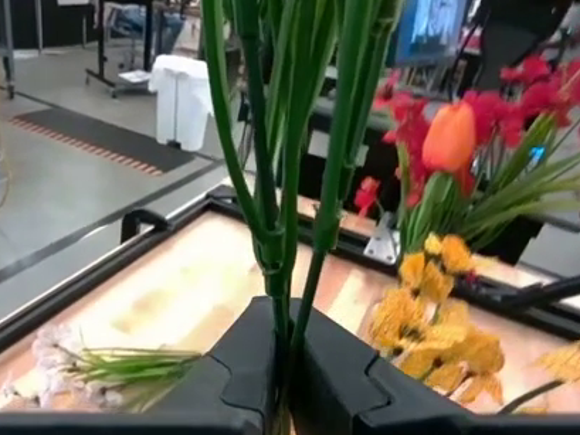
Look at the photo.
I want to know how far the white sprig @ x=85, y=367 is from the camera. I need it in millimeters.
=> Estimated at 420 mm.
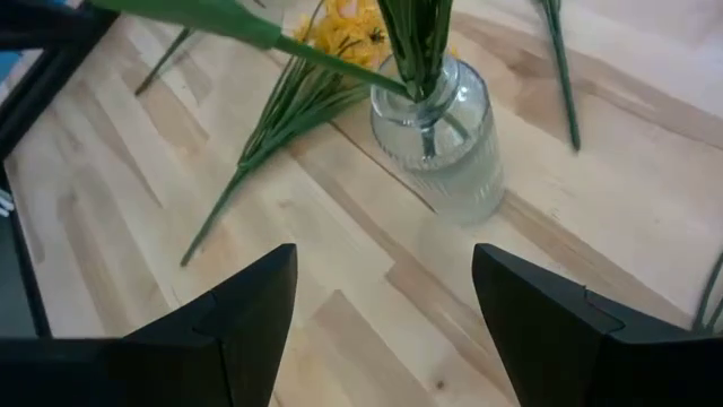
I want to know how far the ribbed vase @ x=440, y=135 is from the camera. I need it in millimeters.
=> Estimated at 144 mm.
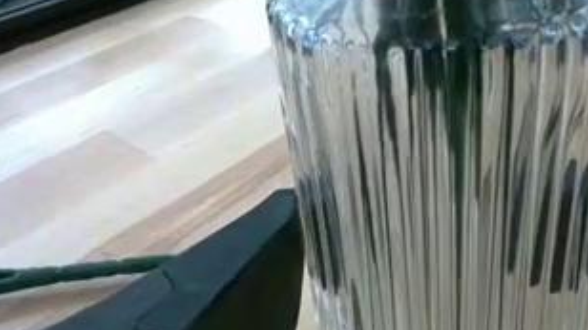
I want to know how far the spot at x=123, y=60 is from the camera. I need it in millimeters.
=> Estimated at 364 mm.
